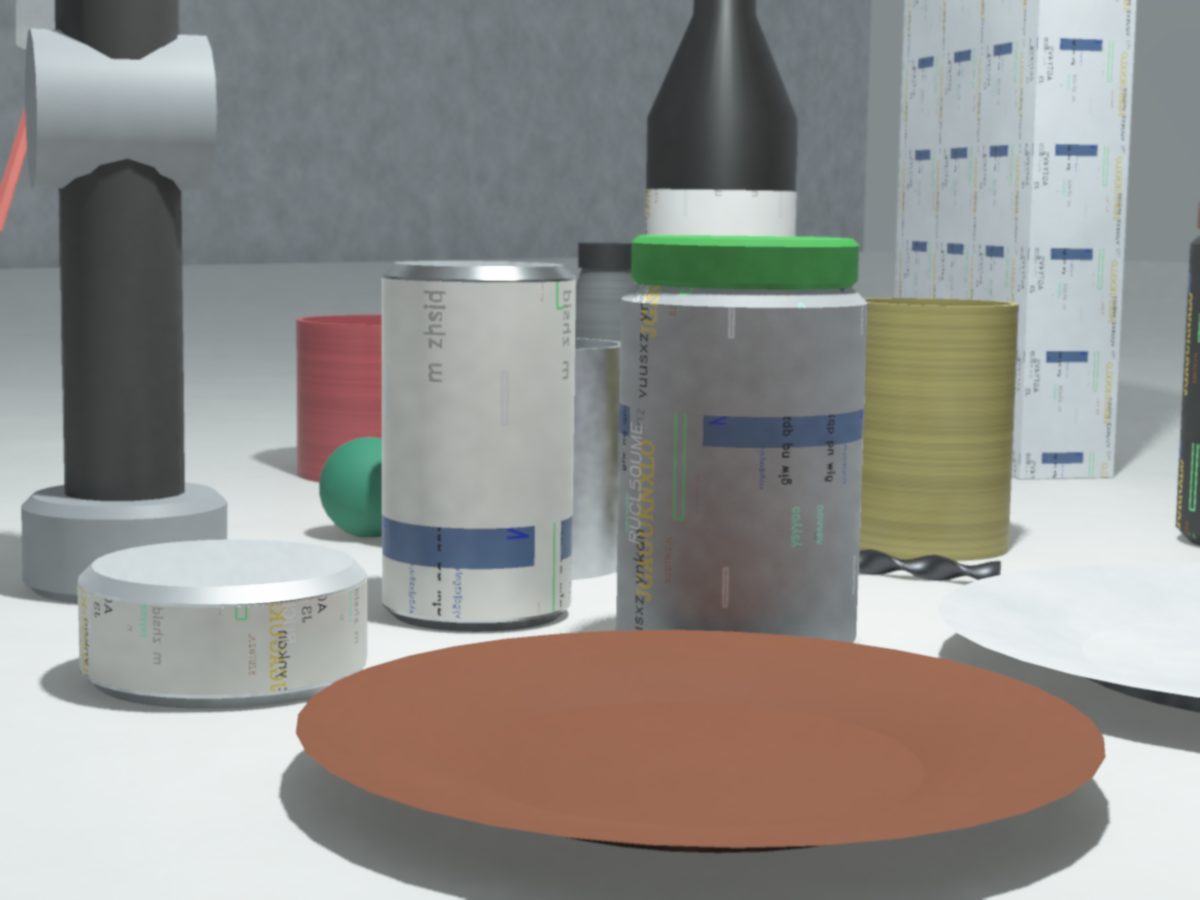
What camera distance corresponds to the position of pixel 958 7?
110.6 centimetres

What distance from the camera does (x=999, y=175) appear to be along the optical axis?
105.5 centimetres

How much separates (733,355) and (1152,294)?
290.3 centimetres

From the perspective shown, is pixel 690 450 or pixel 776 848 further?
pixel 690 450

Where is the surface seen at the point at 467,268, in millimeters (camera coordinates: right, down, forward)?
(-43, -59, 637)

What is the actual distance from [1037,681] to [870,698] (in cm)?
8.3

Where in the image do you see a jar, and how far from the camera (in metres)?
[741,436], 0.585 metres

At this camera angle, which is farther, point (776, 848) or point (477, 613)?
point (477, 613)

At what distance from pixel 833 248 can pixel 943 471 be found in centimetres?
22.2

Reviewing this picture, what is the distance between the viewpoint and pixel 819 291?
0.591 meters

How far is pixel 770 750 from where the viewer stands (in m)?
0.502

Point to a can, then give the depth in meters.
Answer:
(221, 622), 0.544 meters

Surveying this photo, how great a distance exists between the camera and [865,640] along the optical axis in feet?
2.130

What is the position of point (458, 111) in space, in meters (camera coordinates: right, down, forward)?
(-0.335, -0.802, 4.615)

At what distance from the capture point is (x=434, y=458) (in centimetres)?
64.4

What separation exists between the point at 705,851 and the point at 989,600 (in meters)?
0.246

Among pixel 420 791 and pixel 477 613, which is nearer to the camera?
pixel 420 791

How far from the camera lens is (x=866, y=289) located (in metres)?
3.360

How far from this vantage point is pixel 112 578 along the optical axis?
0.556 meters
